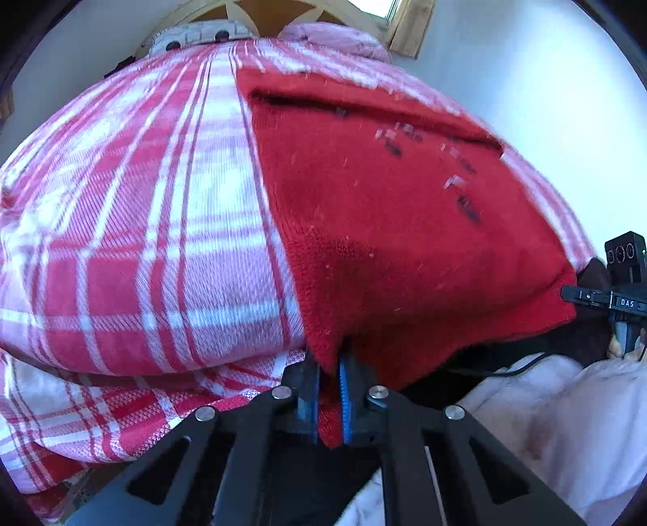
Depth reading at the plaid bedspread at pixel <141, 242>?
0.106 metres
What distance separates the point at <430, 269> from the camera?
0.135 metres
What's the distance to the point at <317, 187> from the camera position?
0.153 metres
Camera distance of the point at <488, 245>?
0.168 metres
